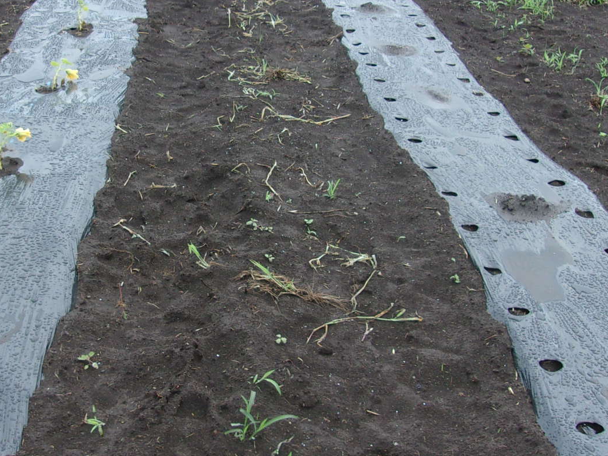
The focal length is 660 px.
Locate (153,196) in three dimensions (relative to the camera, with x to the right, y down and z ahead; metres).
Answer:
(-0.56, -0.12, 2.43)

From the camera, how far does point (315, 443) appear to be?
5.36 ft

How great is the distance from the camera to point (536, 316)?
2.01 meters

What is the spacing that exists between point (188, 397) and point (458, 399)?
27.6 inches

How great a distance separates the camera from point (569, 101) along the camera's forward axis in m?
3.22

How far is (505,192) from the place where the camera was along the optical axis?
8.36 ft

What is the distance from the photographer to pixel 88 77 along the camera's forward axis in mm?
3070

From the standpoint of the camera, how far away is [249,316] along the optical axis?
193cm

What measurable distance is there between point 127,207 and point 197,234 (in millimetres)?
297

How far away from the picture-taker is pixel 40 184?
2387 millimetres

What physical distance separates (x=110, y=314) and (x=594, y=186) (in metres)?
1.88

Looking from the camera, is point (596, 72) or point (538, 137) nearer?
point (538, 137)

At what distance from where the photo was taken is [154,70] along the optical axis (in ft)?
10.6

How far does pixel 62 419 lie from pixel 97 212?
2.84 feet

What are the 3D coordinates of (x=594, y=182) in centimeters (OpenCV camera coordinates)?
(113, -18, 265)

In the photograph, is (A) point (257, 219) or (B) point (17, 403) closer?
(B) point (17, 403)

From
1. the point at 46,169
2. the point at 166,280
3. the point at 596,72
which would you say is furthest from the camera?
the point at 596,72

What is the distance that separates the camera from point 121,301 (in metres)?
1.99

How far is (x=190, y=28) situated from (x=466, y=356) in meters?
2.60

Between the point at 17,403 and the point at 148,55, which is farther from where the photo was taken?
the point at 148,55

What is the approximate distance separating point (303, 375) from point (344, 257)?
521mm

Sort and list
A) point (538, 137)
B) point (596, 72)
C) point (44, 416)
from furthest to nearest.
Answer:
1. point (596, 72)
2. point (538, 137)
3. point (44, 416)

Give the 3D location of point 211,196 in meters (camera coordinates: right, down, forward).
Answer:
(-0.35, -0.12, 2.45)
